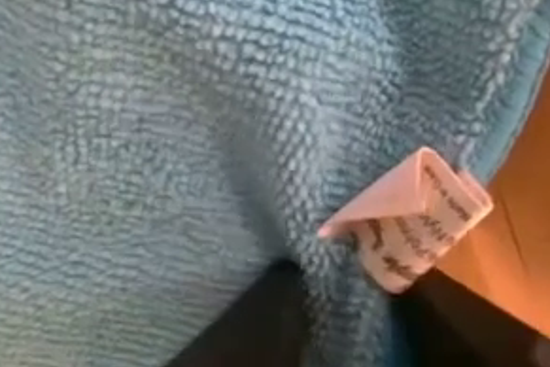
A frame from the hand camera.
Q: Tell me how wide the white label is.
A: 20 millimetres
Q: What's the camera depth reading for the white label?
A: 91 millimetres
